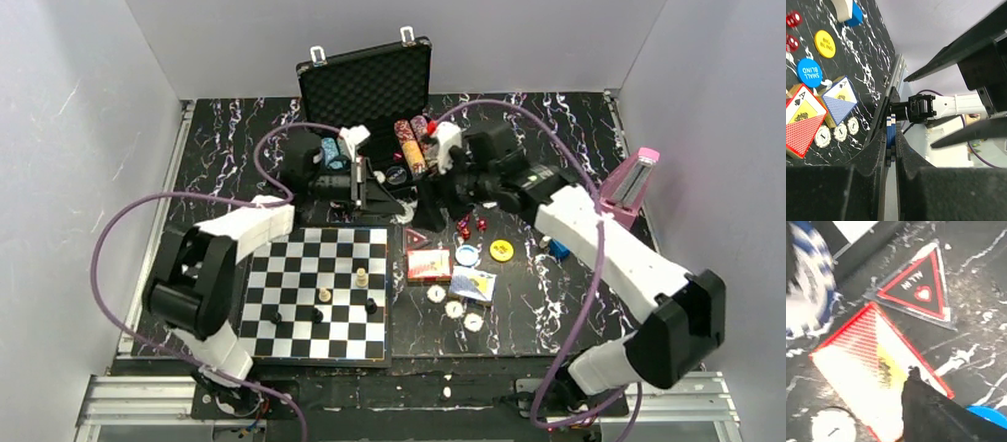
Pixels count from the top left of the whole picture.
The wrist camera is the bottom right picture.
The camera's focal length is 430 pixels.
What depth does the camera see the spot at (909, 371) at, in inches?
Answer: 12.7 inches
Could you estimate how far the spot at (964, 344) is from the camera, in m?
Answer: 0.340 metres
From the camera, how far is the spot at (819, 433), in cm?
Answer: 34.7 centimetres
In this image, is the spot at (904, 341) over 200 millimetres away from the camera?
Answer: Yes
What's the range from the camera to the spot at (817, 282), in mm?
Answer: 156 millimetres
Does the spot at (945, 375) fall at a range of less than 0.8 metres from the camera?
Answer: Yes
